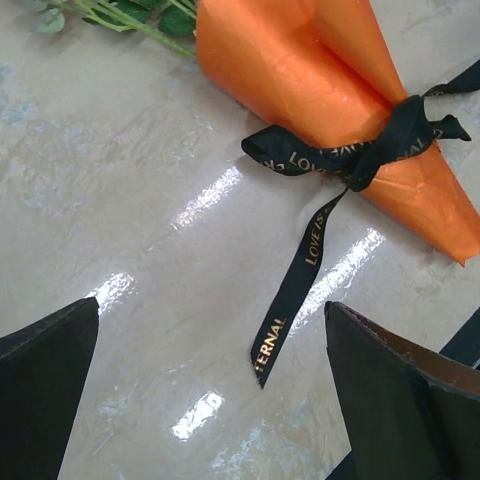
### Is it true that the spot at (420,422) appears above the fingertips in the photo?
no

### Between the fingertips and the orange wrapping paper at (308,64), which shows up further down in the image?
the fingertips

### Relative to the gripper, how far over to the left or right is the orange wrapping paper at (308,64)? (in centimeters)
right 6.7 cm

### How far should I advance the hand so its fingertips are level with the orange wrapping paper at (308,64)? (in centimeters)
20.8 cm

